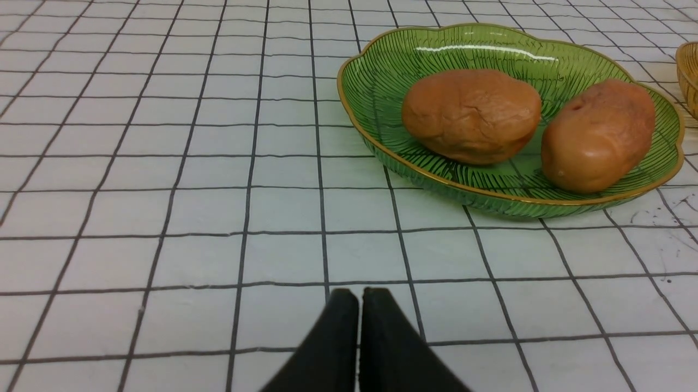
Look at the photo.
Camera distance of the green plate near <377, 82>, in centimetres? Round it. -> 42 centimetres.
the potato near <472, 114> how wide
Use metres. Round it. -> 0.06 metres.
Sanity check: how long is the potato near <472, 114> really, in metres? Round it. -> 0.09 metres.
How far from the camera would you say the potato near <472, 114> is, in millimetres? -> 318 millimetres.
